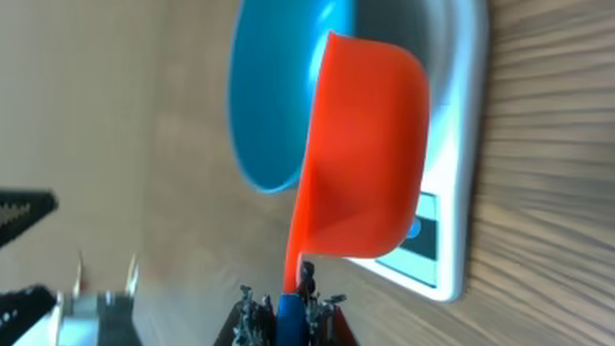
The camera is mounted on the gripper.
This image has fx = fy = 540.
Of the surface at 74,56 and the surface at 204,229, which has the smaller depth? the surface at 204,229
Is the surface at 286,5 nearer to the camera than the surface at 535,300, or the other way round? It's the surface at 535,300.
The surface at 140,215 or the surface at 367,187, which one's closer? Should be the surface at 367,187.
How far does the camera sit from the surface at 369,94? Roughly 13.2 centimetres.
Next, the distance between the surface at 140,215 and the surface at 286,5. Just about 81.6 centimetres.
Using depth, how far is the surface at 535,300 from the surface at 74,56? approx 93.3 centimetres
